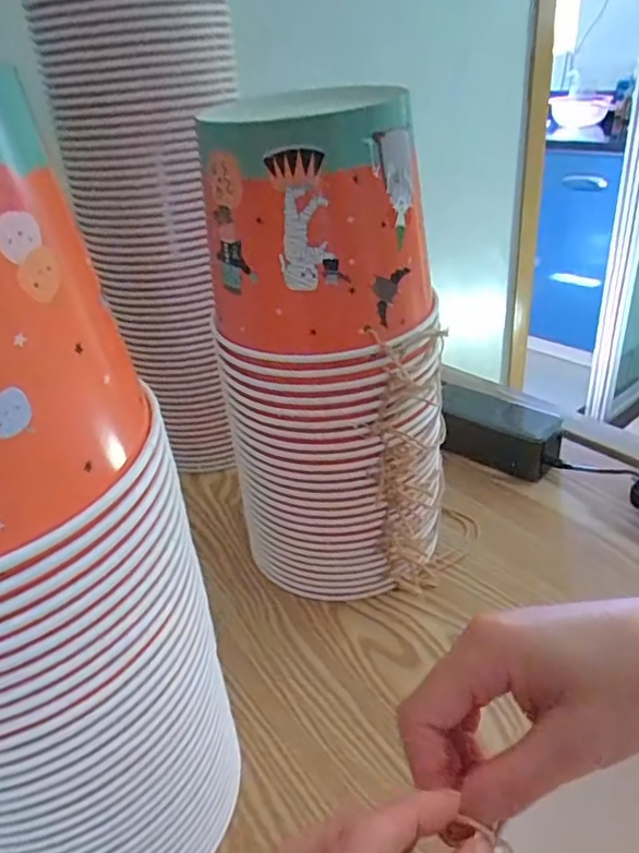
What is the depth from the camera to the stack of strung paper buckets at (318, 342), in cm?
45.5
